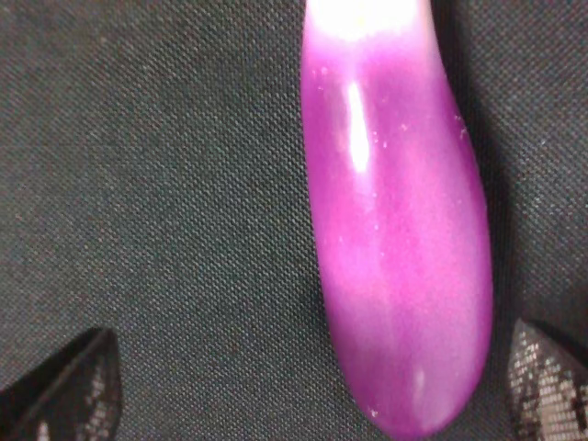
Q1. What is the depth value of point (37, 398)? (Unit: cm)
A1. 8.2 cm

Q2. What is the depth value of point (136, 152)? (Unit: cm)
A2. 19.3 cm

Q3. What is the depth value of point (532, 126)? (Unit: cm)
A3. 18.4 cm

